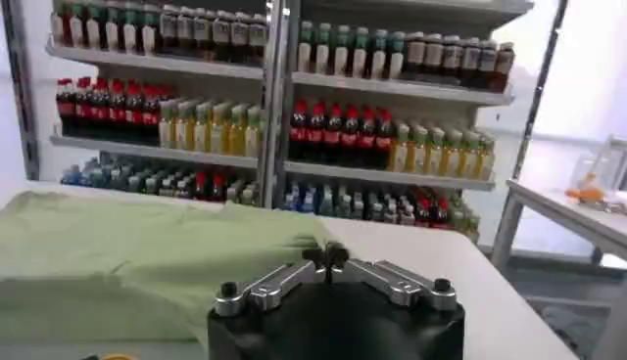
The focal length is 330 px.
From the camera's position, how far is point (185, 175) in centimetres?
152.3

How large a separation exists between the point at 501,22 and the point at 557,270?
5.631 ft

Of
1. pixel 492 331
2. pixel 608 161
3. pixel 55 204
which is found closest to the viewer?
pixel 492 331

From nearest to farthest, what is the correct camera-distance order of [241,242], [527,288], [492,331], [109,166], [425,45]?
[492,331] < [241,242] < [425,45] < [109,166] < [527,288]

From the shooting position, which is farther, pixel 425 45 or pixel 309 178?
pixel 309 178

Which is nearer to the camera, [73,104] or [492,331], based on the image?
[492,331]

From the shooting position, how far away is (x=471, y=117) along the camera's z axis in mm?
1625

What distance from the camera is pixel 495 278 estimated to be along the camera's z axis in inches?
19.93

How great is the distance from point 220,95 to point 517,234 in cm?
201.6

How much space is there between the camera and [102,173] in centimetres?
138.3

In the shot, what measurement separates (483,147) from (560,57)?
2.909 ft

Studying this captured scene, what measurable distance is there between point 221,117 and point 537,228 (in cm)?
206.2

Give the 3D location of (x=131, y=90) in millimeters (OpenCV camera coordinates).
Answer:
(-777, -401, 1347)

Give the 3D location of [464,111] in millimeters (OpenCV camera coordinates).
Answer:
(737, -377, 1616)

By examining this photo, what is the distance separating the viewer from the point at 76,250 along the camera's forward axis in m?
0.441

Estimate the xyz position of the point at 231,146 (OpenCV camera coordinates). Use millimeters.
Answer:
(-361, -169, 1364)

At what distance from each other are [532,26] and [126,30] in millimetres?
1884

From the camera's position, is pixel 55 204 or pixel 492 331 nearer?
pixel 492 331

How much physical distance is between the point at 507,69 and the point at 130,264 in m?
1.430

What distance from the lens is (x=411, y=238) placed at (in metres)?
0.613

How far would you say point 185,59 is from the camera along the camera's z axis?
130.8cm

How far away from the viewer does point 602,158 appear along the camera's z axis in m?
1.014

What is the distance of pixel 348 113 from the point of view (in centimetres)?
135.0
